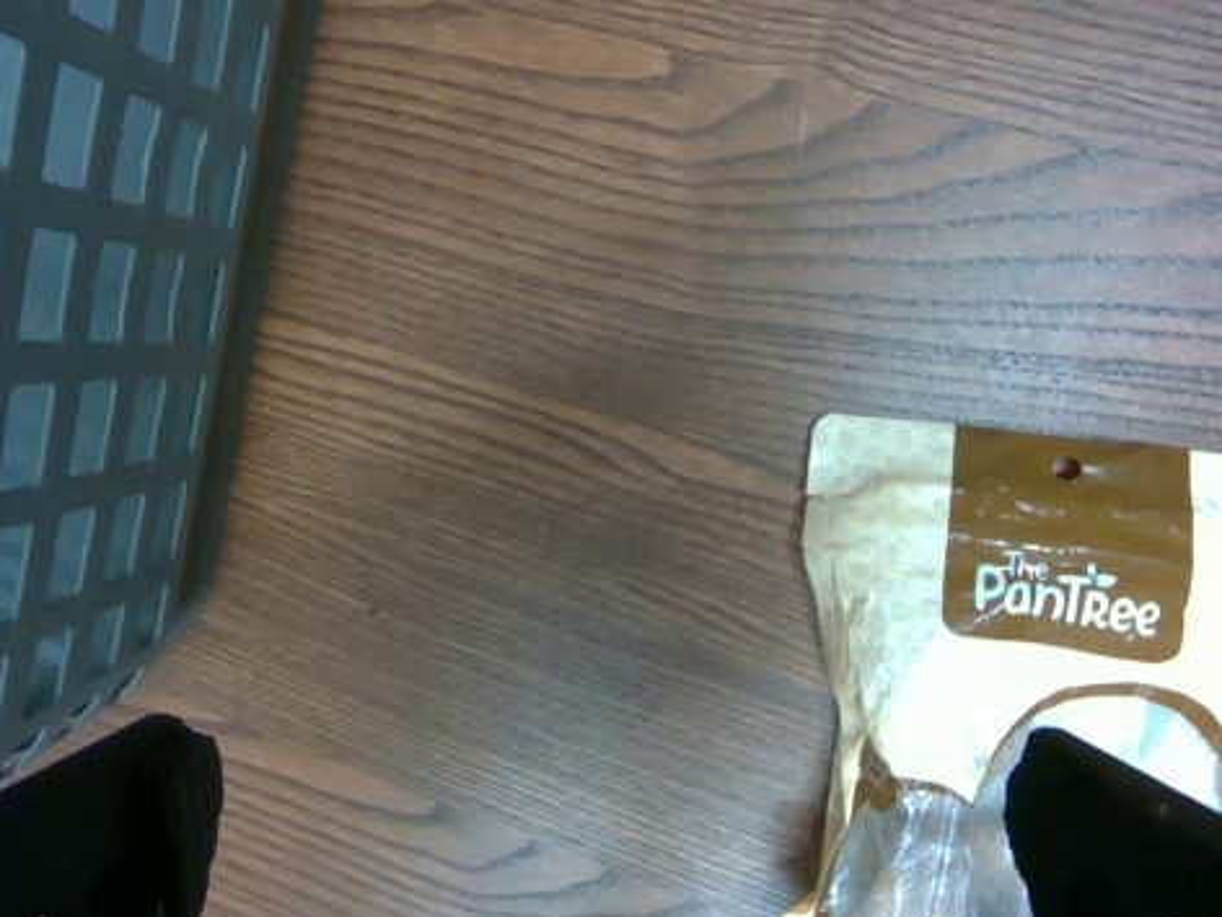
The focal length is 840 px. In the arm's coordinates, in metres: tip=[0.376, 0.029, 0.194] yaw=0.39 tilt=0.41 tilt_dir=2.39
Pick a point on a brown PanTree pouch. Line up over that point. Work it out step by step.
Brown PanTree pouch: pixel (1075, 584)
Where the gripper would land: (706, 519)
Offset right in the picture ≈ 0.110 m
Offset up in the picture ≈ -0.011 m
Picture right, in the arm's axes = (cos(yaw), sin(yaw)) = (cos(0.39), sin(0.39)) = (0.925, 0.380)
Picture up, in the arm's axes = (-sin(yaw), cos(yaw)) = (-0.380, 0.925)
Move = offset right × picture right + offset up × picture up = 0.110 × (0.925, 0.380) + (-0.011) × (-0.380, 0.925) = (0.106, 0.032) m
Target = tip + move = (0.376, 0.029) + (0.106, 0.032) = (0.482, 0.061) m
Length of the move = √(0.106² + 0.032²) = 0.111 m
Lined up to begin with (within 0.02 m)? 0.111 ≥ 0.02, so no
